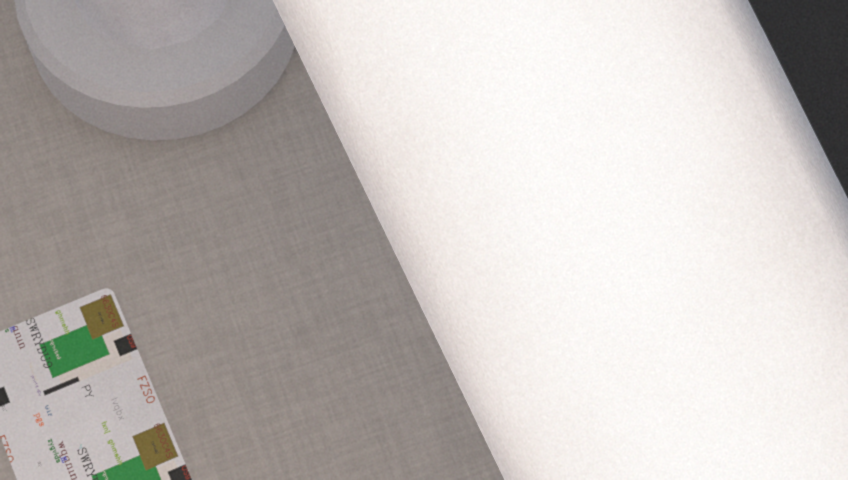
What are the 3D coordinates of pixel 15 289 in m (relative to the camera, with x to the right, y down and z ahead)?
(-0.144, 0.017, 0.663)

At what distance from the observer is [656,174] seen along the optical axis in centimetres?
23.1

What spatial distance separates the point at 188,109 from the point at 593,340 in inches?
17.55

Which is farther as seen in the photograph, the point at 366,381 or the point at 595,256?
the point at 366,381

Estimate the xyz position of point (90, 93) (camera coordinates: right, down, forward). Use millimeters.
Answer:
(-117, -51, 656)

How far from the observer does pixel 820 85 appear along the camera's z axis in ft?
4.803

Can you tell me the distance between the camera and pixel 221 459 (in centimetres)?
64.0

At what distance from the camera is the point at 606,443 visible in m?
0.233

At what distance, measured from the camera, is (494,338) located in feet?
0.787

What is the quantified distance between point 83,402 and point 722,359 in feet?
1.466

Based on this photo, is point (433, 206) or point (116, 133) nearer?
point (433, 206)

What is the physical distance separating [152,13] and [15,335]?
123mm

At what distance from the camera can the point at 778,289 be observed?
231 millimetres

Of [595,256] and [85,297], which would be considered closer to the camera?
[595,256]

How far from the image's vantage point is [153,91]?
2.143 ft

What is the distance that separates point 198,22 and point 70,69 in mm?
48

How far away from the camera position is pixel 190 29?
2.149ft

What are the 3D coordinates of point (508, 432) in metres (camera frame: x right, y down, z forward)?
(0.011, 0.025, 0.245)

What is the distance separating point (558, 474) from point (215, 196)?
450 mm

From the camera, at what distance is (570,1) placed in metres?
0.233

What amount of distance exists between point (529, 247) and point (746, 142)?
1.21 inches
